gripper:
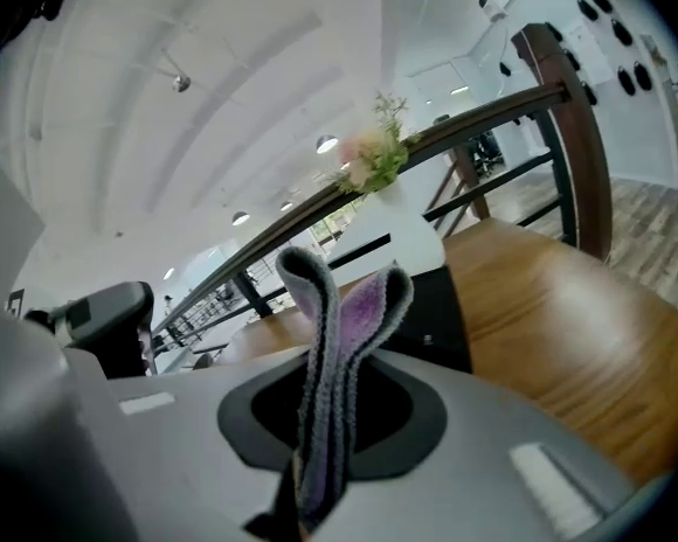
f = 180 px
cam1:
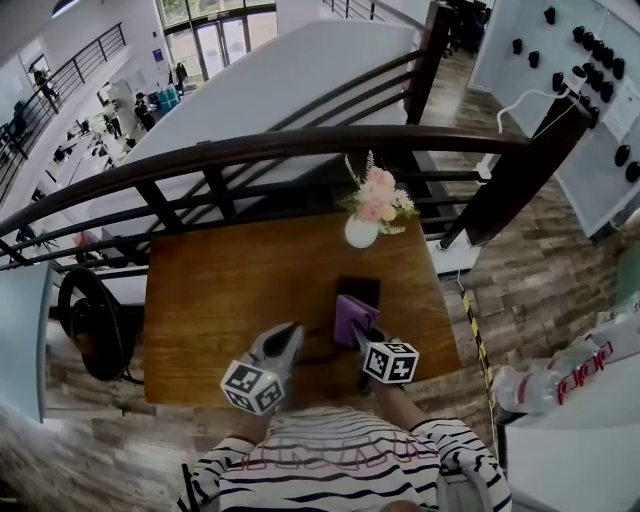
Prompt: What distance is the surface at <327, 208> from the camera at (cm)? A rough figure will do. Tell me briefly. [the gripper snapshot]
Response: 55 centimetres.

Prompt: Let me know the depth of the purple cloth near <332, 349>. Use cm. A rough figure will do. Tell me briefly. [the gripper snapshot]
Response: 8 centimetres.

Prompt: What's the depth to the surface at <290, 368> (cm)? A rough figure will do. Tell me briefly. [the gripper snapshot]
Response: Estimated at 8 centimetres.

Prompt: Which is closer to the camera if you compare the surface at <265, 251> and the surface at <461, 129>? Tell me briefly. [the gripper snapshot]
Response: The surface at <461, 129>, by the look of it.

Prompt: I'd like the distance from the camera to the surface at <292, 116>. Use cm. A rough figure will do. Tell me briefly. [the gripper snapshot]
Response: Roughly 327 centimetres.

